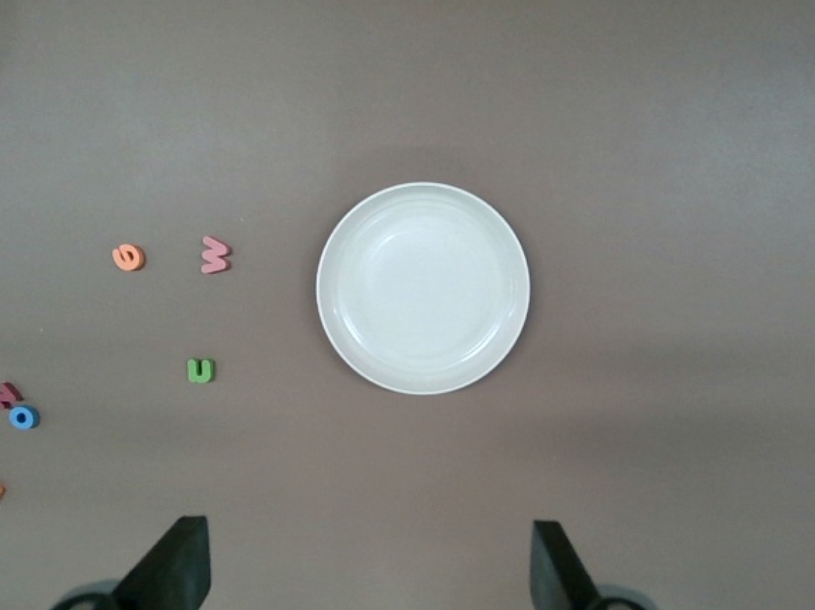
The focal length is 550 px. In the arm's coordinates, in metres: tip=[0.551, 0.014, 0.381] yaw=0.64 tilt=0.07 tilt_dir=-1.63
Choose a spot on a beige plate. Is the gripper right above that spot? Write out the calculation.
Beige plate: at (423, 288)
Where the gripper would land: (413, 328)
Offset right in the image ~ 0.010 m
Offset up in the image ~ 0.039 m
Image right, in the arm's axes = (cos(yaw), sin(yaw)) = (cos(0.64), sin(0.64)) = (0.802, 0.597)
Image up, in the arm's axes = (-sin(yaw), cos(yaw)) = (-0.597, 0.802)
Move = offset right * image right + offset up * image up = 0.010 * (0.802, 0.597) + 0.039 * (-0.597, 0.802) = (-0.015, 0.037) m
New position = tip + move = (0.551, 0.014) + (-0.015, 0.037) = (0.536, 0.051) m
Distance to move = sqrt((-0.015)**2 + 0.037**2) = 0.040 m
Lined up (within 0.02 m)? 0.040 >= 0.02, so no
